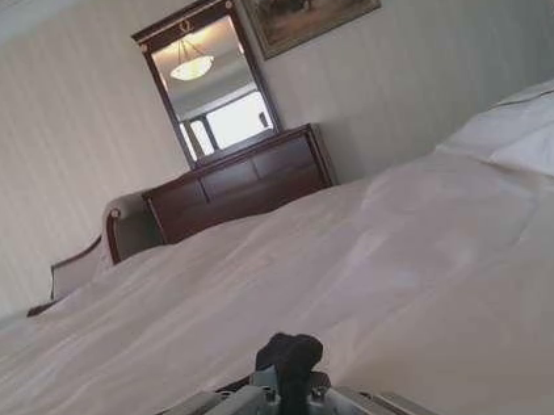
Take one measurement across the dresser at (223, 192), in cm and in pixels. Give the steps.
Actual span ≈ 116.6 cm
Endpoints: (156, 221), (325, 151)
Span in the image = √((325 − 156)² + (221 − 151)²) = 183 px
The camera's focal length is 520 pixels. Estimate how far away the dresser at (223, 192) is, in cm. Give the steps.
Depth = focal length × actual span ÷ span in the image = 520 × 116.6 ÷ 183 = 331.3 cm
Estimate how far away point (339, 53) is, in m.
3.332
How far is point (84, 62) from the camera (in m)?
3.657
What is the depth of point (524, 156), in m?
0.751
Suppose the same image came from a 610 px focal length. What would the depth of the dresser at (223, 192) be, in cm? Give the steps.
Depth = focal length × actual span ÷ span in the image = 610 × 116.6 ÷ 183 = 388.7 cm
